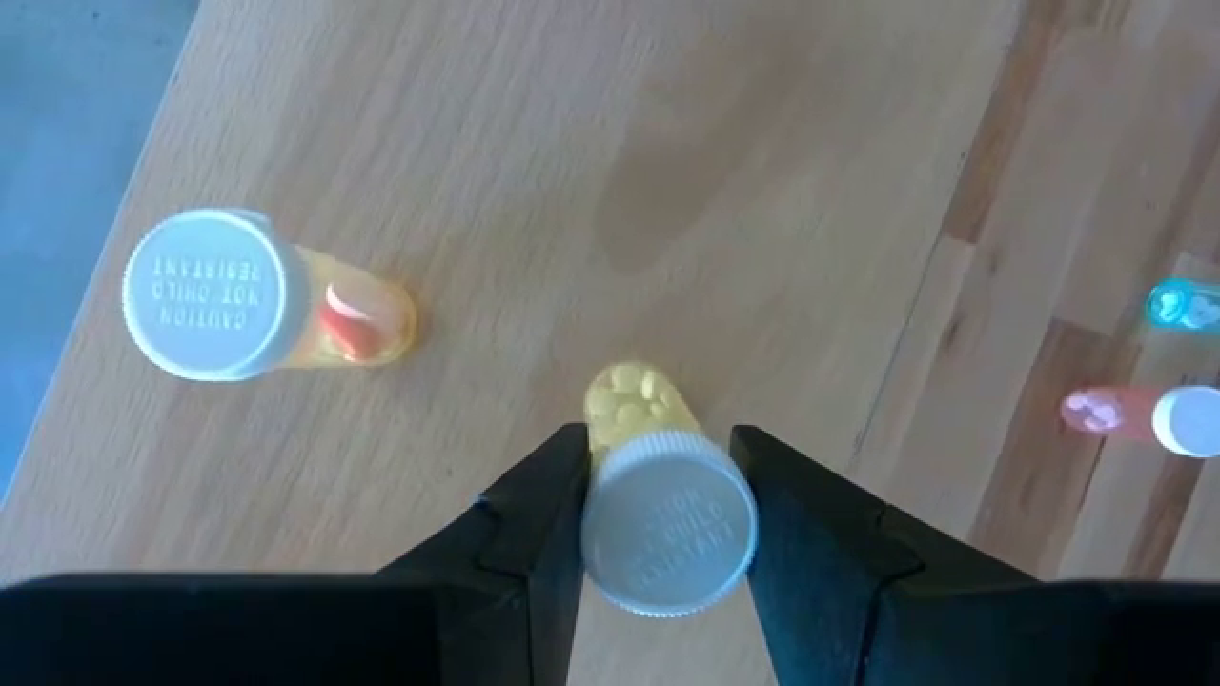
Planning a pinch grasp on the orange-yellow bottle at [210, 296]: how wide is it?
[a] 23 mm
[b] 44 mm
[a]
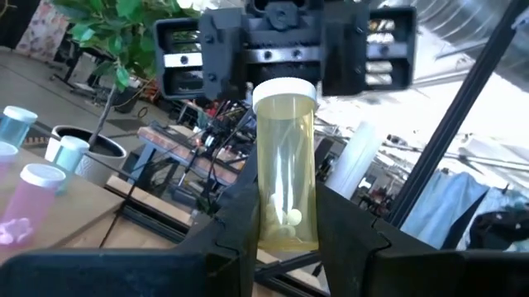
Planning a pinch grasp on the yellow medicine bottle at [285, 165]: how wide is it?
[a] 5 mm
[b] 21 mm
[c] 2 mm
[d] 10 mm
[b]
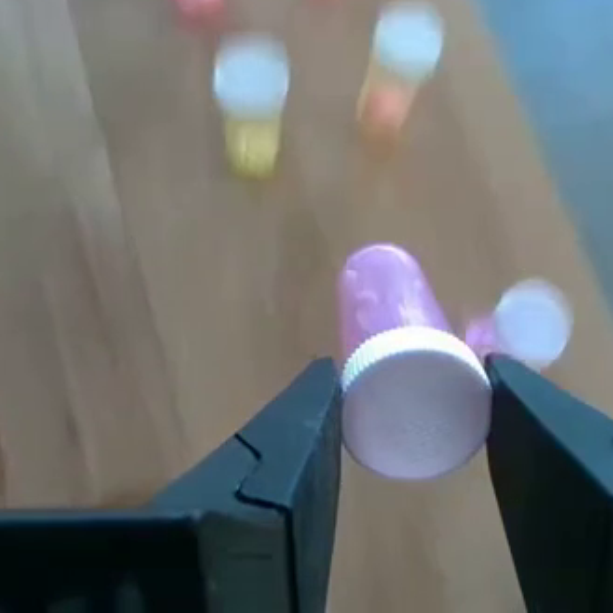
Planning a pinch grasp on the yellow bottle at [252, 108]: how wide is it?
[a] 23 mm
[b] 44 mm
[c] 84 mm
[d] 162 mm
[a]
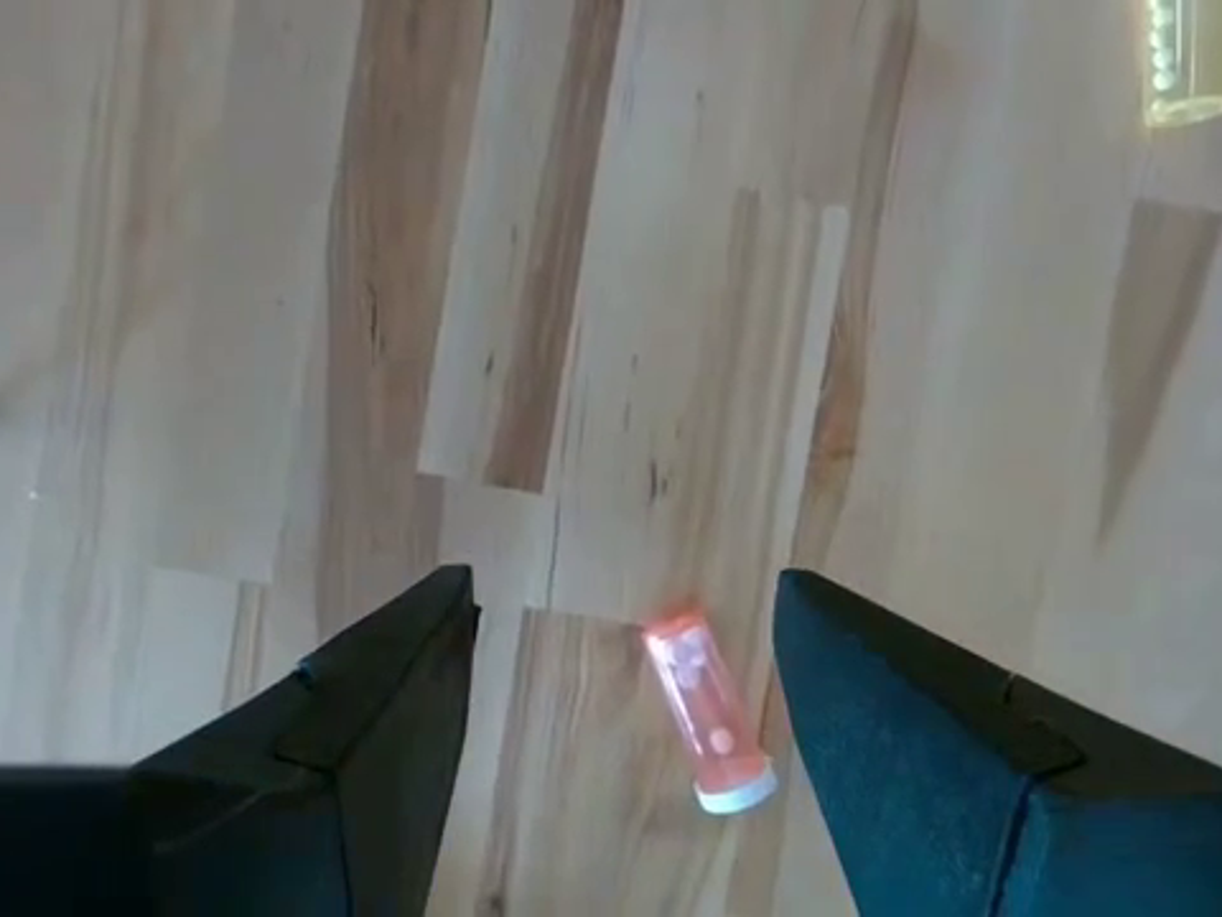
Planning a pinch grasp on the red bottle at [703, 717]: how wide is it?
24 mm
